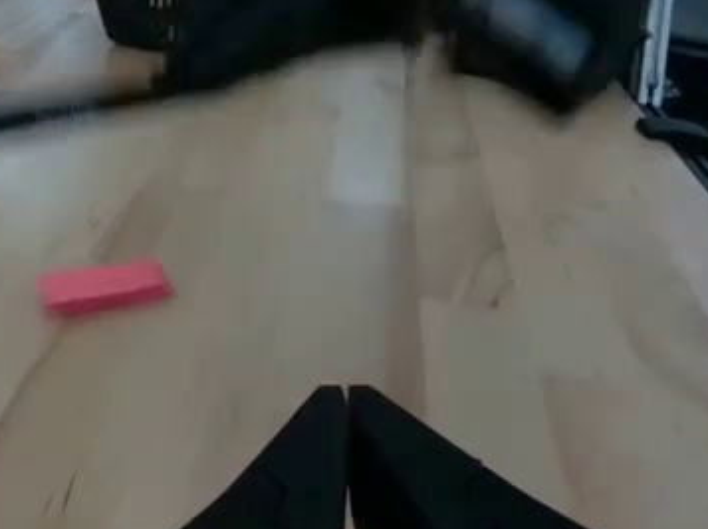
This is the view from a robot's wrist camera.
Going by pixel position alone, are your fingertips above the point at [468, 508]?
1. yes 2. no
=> 1.
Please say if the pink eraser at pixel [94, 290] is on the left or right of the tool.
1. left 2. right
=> 1.
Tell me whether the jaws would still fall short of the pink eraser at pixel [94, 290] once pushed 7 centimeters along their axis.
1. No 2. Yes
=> 2.
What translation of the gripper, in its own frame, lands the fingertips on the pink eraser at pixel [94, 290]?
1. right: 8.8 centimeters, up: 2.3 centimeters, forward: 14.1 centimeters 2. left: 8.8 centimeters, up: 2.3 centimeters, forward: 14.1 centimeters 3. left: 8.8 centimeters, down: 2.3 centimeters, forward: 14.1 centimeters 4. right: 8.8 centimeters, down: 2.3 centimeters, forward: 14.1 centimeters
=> 3.
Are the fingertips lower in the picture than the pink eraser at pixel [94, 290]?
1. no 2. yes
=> 2.
